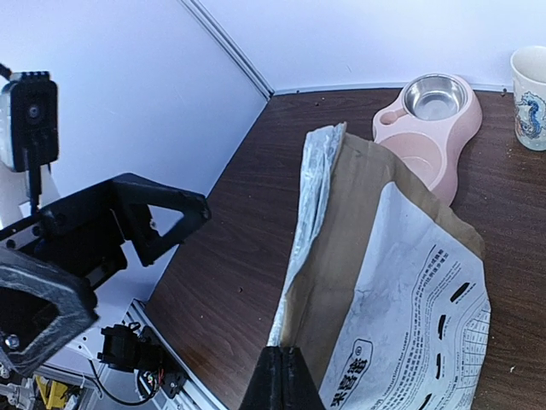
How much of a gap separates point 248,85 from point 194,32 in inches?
9.37

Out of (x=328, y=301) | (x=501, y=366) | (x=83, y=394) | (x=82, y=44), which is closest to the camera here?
(x=328, y=301)

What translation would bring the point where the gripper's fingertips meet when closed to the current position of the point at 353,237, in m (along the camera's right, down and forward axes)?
(0.032, -0.039, 0.034)

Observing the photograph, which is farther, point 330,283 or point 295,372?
point 330,283

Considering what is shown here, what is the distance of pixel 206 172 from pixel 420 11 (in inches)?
25.61

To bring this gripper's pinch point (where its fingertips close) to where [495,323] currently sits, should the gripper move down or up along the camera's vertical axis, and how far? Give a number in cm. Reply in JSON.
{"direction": "down", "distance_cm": 9.2}

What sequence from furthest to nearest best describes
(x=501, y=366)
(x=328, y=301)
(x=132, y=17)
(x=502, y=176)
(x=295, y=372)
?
(x=132, y=17)
(x=502, y=176)
(x=501, y=366)
(x=328, y=301)
(x=295, y=372)

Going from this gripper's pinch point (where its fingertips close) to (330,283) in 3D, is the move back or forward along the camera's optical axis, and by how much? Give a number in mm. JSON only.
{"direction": "forward", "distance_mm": 26}

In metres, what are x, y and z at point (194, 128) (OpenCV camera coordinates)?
(-0.220, -0.198, 0.736)

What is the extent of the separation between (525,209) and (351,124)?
0.381 metres

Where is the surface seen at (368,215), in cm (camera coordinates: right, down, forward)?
(4.3, 0.6, 13.1)

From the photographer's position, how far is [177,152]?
71.6 centimetres

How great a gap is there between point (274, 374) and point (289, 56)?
750 millimetres

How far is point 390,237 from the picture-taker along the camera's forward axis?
0.142 m

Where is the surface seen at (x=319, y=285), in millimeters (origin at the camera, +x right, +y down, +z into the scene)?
(17, 34, 114)

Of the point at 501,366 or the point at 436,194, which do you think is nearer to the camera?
the point at 501,366

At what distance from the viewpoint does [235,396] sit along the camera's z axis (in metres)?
0.399

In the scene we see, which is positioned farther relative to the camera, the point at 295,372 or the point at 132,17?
the point at 132,17

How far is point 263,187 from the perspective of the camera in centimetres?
62.8

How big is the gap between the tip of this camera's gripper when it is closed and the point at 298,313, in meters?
0.018

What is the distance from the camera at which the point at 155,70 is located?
62.6 centimetres

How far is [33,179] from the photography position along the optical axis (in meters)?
0.123

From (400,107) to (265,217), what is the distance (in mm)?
331

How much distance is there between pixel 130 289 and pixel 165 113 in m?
0.463

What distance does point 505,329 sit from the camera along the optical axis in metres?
0.250

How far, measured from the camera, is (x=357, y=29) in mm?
510

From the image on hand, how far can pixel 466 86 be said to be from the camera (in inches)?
15.57
